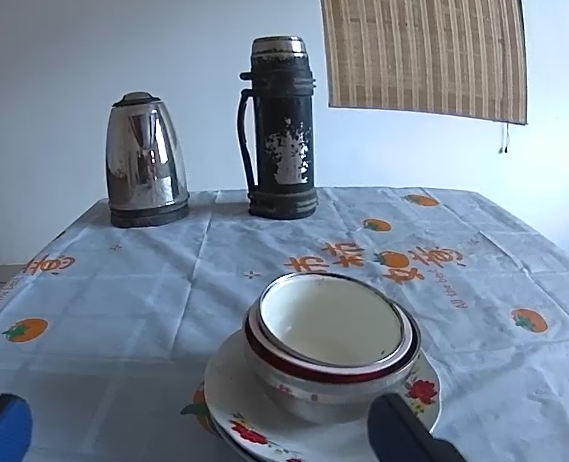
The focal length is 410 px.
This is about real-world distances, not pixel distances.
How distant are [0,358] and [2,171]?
215.7 centimetres

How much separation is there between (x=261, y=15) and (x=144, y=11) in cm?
57.2

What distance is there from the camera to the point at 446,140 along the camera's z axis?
2.043 m

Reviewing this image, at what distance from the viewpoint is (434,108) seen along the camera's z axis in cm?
199.6

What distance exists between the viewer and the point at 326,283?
0.321 m

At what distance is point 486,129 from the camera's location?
202.3 centimetres

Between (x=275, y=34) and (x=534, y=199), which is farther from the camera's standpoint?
(x=534, y=199)

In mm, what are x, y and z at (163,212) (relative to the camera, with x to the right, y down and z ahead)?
(-223, -37, 735)

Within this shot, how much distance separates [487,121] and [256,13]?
4.338 feet

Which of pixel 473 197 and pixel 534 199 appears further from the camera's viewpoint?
pixel 534 199

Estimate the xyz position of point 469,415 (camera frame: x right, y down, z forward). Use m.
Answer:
(0.165, 0.147, 0.296)

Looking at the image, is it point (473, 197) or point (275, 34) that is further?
point (275, 34)

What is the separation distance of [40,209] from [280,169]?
6.298 ft

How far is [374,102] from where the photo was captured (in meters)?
1.991

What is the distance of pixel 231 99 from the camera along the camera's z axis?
1.916m

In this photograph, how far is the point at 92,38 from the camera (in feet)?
5.750

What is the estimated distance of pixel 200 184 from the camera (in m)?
2.054
